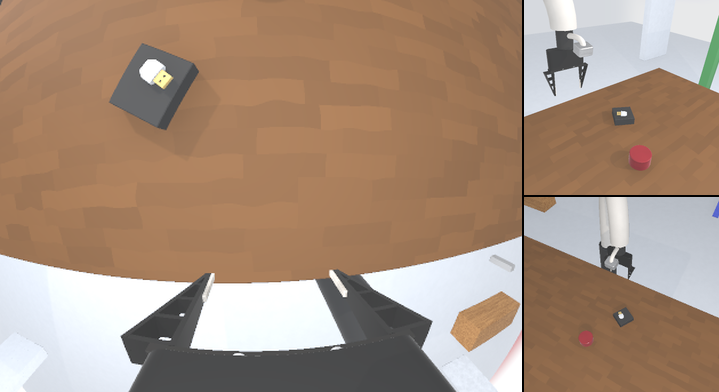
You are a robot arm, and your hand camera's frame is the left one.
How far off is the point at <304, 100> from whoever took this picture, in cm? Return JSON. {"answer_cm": 19.2}
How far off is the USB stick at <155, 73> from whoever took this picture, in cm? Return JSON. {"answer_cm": 15.6}
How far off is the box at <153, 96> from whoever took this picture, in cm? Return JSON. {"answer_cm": 16.6}
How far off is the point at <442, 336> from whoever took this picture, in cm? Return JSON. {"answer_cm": 136.8}
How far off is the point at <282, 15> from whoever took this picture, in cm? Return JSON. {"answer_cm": 17.7}
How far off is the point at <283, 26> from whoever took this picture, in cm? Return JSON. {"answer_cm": 17.9}
